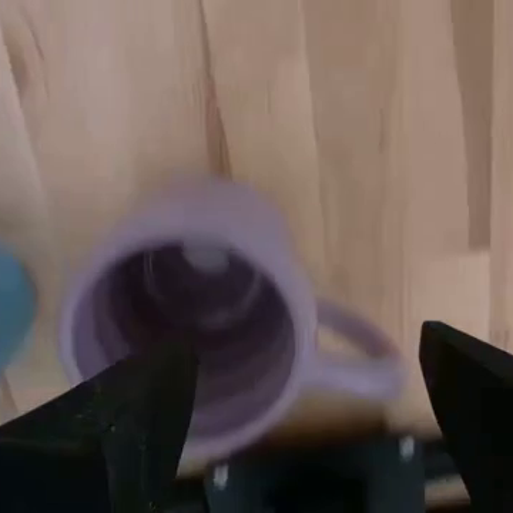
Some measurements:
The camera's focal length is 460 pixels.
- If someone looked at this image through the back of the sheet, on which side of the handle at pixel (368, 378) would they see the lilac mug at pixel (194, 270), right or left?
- right
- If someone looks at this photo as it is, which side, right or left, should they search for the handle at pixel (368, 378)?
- right
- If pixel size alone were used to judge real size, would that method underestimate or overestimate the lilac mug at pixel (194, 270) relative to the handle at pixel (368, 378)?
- underestimate
